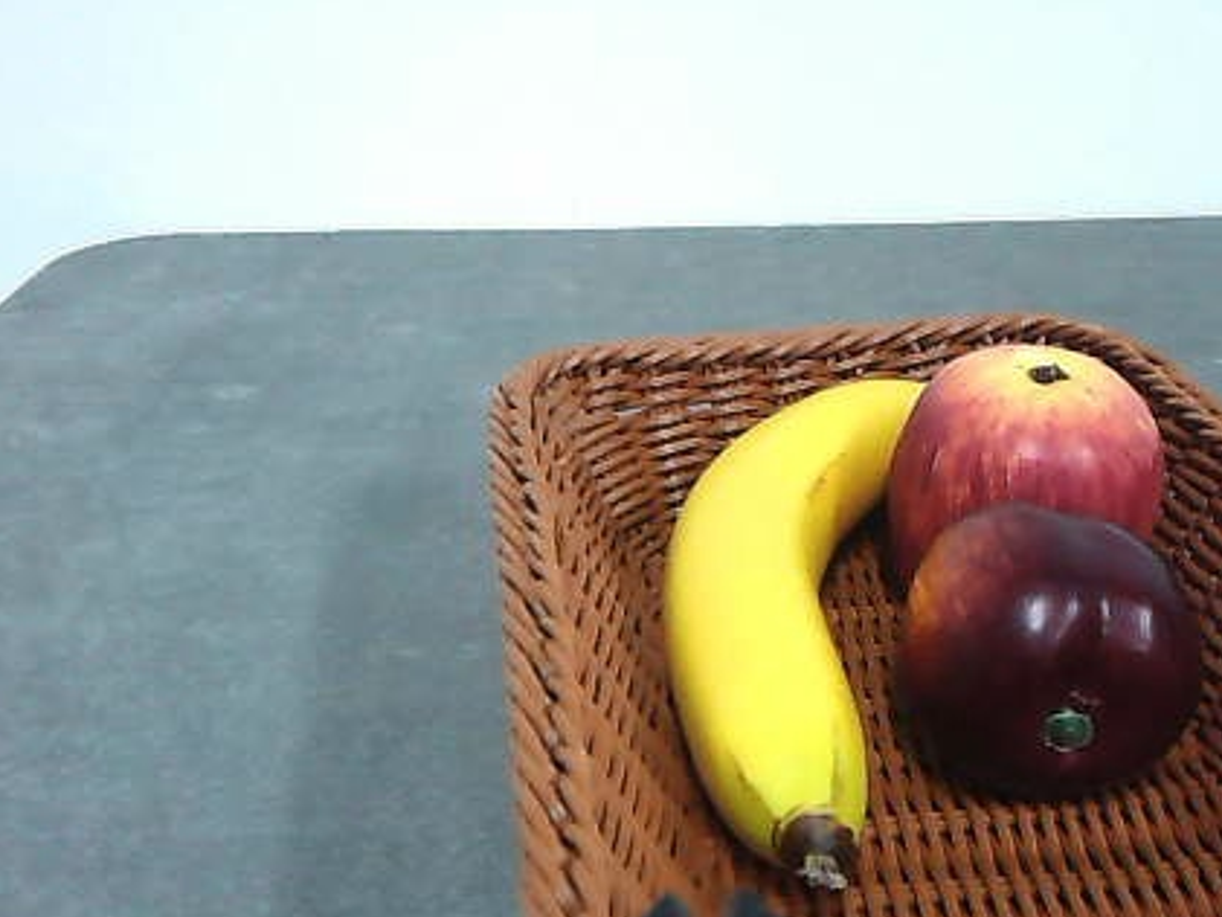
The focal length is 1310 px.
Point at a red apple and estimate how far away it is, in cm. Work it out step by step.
Location: (1031, 425)
Edges: (890, 479), (1154, 423)
Size in pixels = sqrt((1154 - 890)**2 + (479 - 423)**2) = 270 px
Physical size ~ 6.6 cm
Distance from the camera = focal length * physical size / size in pixels = 1310 * 6.6 / 270 = 32.0 cm
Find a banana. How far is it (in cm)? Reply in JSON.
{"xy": [767, 715], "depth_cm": 26.5}
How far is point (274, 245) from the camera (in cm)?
66.6
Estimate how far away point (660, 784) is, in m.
0.281
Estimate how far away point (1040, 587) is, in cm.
27.2
